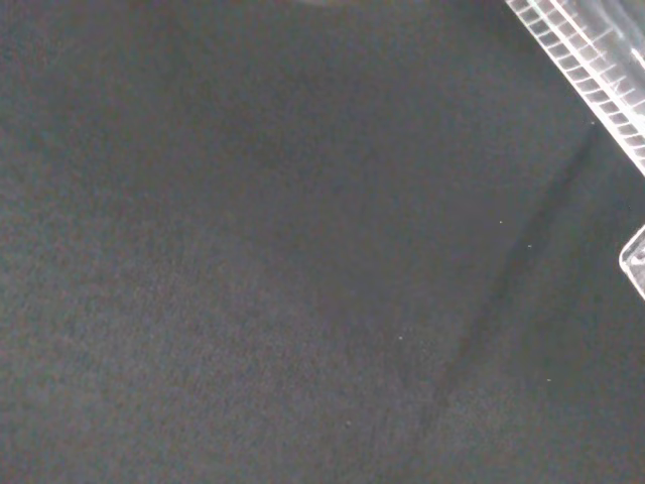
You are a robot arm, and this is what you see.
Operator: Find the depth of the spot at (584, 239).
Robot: Approx. 10.9 inches
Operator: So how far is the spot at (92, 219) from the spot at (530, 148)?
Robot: Approx. 7.4 inches
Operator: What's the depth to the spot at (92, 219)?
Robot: Approx. 9.8 inches
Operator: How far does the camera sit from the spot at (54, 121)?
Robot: Approx. 9.7 inches
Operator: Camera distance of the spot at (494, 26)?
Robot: Approx. 10.5 inches
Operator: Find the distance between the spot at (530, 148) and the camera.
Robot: Approx. 10.7 inches
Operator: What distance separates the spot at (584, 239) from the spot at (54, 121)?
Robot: Approx. 9.0 inches
